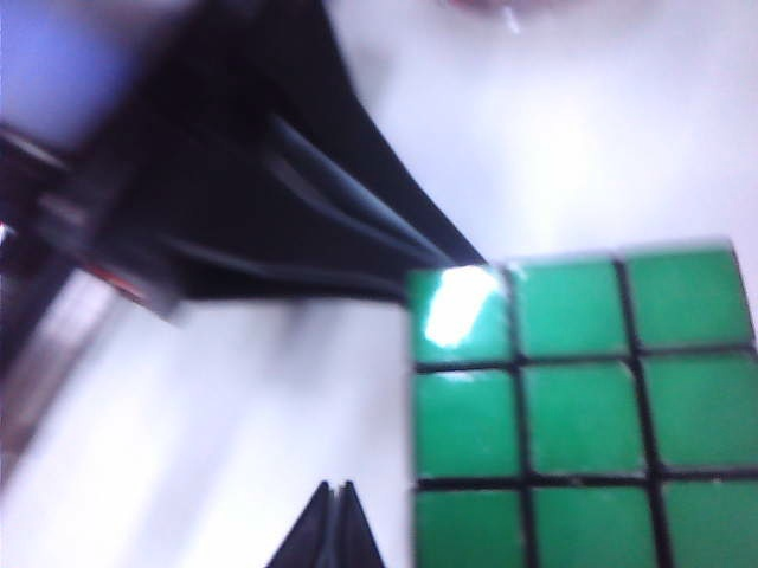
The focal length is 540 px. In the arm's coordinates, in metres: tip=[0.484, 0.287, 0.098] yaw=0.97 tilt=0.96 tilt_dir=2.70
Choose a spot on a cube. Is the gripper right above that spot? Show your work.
Cube: at (467, 438)
Going straight down, the gripper lands at: (401, 496)
Offset right in the picture ≈ 0.023 m
Offset up in the picture ≈ 0.009 m
Picture right, in the arm's axes = (cos(yaw), sin(yaw)) = (cos(0.97), sin(0.97)) = (0.565, 0.825)
Picture up, in the arm's axes = (-sin(yaw), cos(yaw)) = (-0.825, 0.565)
Move = offset right × picture right + offset up × picture up = 0.023 × (0.565, 0.825) + 0.009 × (-0.825, 0.565) = (0.006, 0.024) m
New position = tip + move = (0.484, 0.287) + (0.006, 0.024) = (0.490, 0.311) m
Length of the move = √(0.006² + 0.024²) = 0.025 m
Lined up (within 0.02 m)? 0.025 ≥ 0.02, so no
